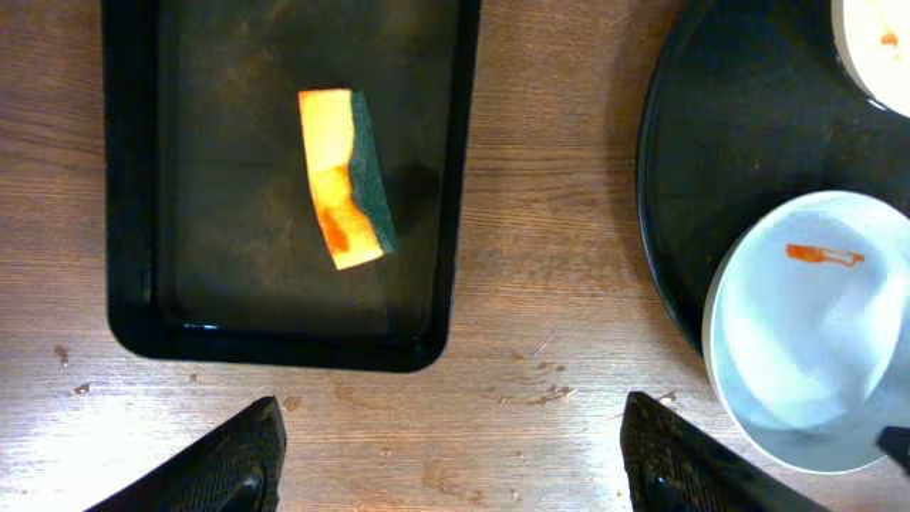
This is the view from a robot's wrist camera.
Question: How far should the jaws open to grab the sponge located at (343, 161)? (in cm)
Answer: 3.9 centimeters

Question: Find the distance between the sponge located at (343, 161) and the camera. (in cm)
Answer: 24.2 centimeters

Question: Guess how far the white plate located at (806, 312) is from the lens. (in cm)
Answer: 32.8 centimeters

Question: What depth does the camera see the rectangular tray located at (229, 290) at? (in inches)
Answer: 11.4 inches

